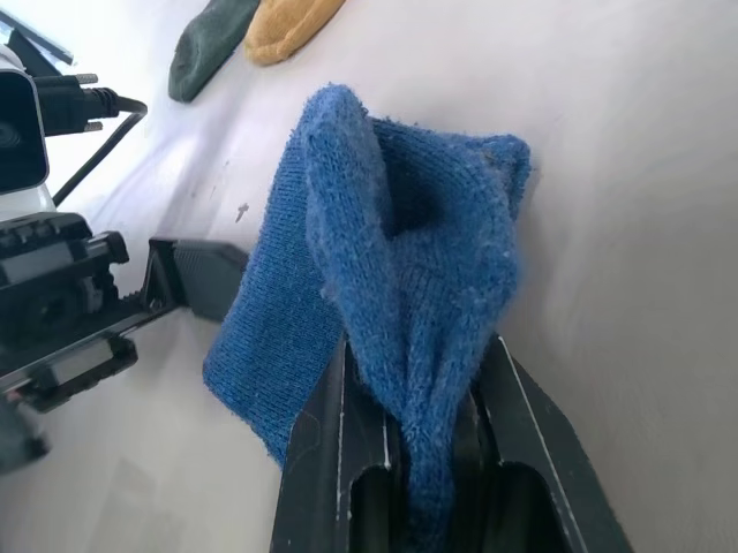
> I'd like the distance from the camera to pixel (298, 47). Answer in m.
~0.201 m
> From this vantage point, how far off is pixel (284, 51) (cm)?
~20.2 cm
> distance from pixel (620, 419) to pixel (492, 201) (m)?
~0.044 m
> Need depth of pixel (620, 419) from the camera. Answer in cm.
~7.7 cm
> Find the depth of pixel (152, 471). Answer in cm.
~15.8 cm
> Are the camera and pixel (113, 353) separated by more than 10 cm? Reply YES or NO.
YES
